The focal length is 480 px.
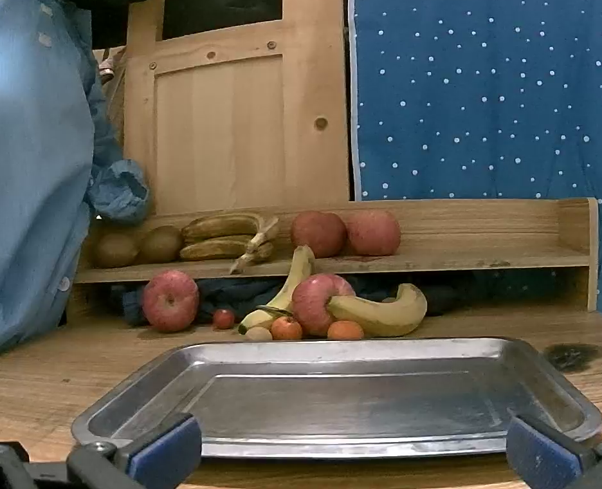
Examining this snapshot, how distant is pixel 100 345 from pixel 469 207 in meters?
0.496

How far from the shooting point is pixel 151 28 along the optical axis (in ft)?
2.275

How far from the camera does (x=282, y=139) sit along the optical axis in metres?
0.671

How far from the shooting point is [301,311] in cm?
46.0

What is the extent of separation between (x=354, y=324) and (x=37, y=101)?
496 mm

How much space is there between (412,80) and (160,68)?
38.2 centimetres

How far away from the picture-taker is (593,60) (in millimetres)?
543

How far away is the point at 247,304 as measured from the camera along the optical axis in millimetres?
560

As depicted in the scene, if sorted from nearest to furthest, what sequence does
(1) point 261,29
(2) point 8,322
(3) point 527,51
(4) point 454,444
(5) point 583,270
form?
1. (4) point 454,444
2. (2) point 8,322
3. (5) point 583,270
4. (3) point 527,51
5. (1) point 261,29

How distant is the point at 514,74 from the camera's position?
1.940ft

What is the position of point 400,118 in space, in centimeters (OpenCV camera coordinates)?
(13.4, -17.8, 63.8)

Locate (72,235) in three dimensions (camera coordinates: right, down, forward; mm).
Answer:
(-309, -19, 593)

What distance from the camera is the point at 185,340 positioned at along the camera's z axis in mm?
493

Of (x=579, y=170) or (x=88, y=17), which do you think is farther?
(x=88, y=17)

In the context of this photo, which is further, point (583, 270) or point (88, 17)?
point (88, 17)

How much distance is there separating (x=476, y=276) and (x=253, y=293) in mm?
276

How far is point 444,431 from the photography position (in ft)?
0.804

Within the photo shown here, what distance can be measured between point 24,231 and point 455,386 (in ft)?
1.586

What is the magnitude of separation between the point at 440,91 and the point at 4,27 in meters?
0.623

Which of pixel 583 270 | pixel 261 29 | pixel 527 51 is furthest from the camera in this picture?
pixel 261 29

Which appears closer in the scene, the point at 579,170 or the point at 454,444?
the point at 454,444

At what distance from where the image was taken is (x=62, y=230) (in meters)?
0.571

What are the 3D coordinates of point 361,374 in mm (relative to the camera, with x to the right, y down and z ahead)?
(46, 99, 351)
